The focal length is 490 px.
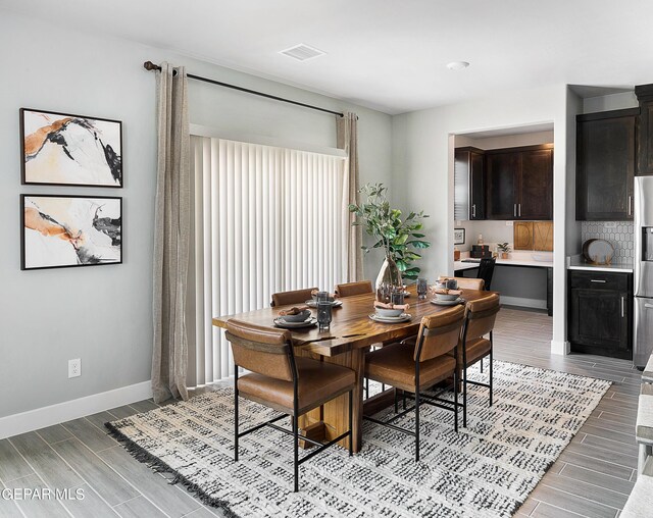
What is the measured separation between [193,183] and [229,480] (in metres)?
2.42

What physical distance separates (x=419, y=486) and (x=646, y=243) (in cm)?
357

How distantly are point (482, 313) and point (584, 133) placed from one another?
3196 mm

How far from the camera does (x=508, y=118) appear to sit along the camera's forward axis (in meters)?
5.44

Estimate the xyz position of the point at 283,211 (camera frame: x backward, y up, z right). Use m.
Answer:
(-4.91, 0.47, -0.43)

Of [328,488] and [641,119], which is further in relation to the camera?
[641,119]

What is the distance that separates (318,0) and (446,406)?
280 cm

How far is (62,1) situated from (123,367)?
254 centimetres

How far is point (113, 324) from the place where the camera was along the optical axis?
3.72 metres

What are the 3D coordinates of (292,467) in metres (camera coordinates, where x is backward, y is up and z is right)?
(-2.78, -1.18, -0.19)

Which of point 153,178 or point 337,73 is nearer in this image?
point 153,178

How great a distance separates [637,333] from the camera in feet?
15.6

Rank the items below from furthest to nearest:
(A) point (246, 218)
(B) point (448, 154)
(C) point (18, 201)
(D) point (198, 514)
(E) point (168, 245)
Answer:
(B) point (448, 154)
(A) point (246, 218)
(E) point (168, 245)
(C) point (18, 201)
(D) point (198, 514)

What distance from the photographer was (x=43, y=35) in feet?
10.8

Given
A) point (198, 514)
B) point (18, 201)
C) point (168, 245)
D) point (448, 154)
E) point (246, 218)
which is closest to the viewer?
point (198, 514)

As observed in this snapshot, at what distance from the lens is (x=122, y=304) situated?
12.4 ft

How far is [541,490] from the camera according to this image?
2.55 metres

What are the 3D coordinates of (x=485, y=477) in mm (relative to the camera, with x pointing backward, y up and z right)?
(-2672, -1186, 860)

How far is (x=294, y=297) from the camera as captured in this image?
3703 millimetres

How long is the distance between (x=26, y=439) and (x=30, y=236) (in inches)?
51.9

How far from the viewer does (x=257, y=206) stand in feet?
15.2

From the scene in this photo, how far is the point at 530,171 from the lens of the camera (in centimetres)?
762

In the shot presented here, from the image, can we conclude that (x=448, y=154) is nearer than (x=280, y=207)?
No
